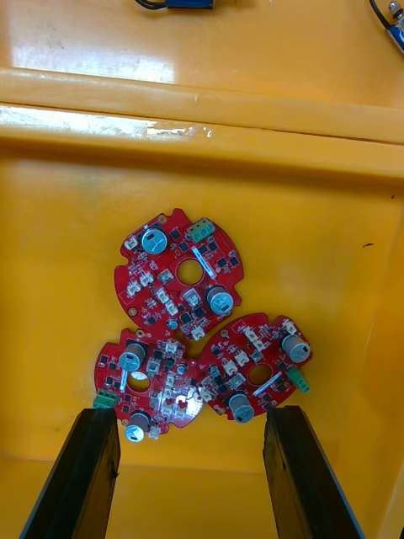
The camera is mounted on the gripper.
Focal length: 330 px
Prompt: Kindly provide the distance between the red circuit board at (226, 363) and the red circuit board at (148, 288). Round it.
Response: 3 inches

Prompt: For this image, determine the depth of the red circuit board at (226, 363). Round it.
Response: 10 inches

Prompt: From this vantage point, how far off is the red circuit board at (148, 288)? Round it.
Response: 9 inches

